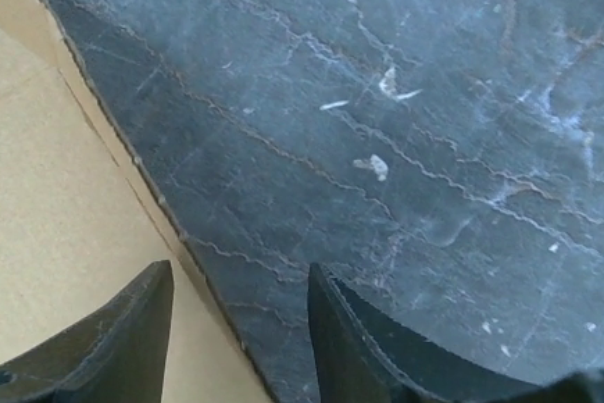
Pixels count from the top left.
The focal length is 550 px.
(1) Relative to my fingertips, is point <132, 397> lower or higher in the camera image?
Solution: Lower
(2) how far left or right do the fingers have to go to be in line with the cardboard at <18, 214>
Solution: 6.7 centimeters left
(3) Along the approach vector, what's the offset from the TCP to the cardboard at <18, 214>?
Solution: Around 2.3 centimeters
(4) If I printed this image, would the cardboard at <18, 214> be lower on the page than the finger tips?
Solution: No
